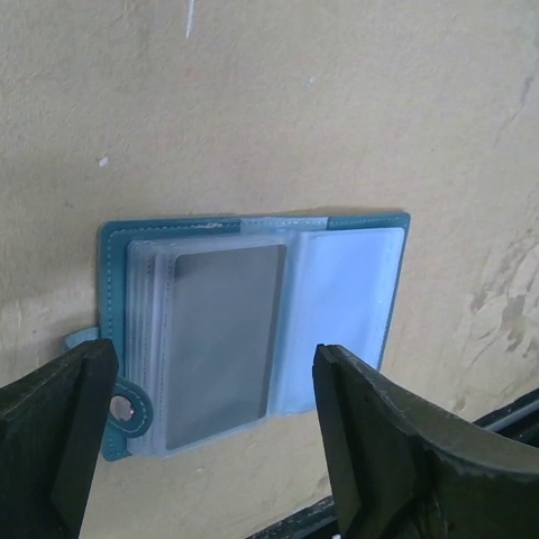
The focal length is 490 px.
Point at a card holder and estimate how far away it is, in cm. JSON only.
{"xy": [229, 291], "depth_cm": 19.5}
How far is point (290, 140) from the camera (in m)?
0.204
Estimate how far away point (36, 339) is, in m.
0.177
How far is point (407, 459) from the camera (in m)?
0.072
